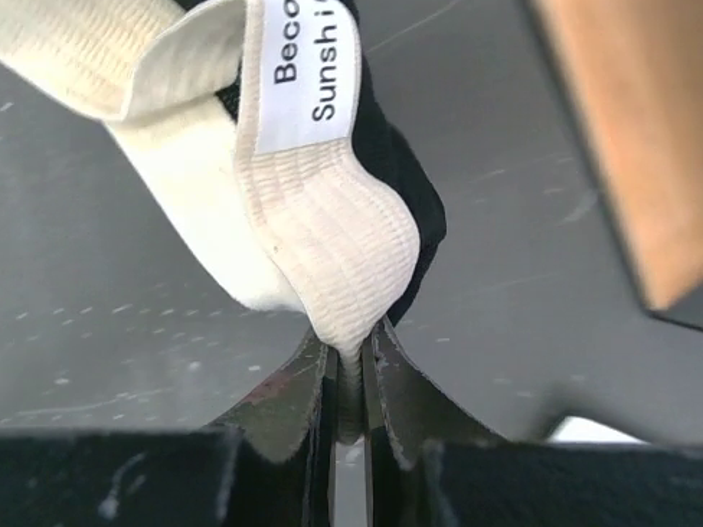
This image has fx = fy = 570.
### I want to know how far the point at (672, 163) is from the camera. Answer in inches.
14.4

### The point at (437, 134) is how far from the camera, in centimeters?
32.6

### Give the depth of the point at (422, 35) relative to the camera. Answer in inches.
12.4

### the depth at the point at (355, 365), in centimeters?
10.8

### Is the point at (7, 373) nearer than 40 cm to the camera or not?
yep

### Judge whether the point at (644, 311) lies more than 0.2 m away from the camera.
yep

